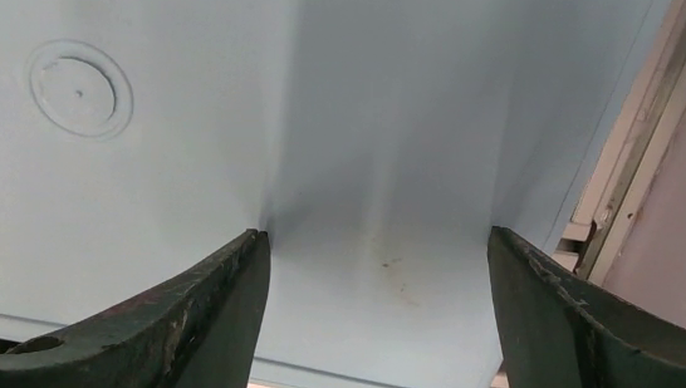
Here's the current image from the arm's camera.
> What's the front-to-back distance from the spot at pixel (609,379) to the spot at pixel (539,19), relative to the camera in millimetres?
about 49 mm
> distance from the spot at pixel (361,330) to the spot at pixel (539,19) in millimetres?
about 105 mm
> the depth at the spot at pixel (419,284) in millimetres?
about 161 mm
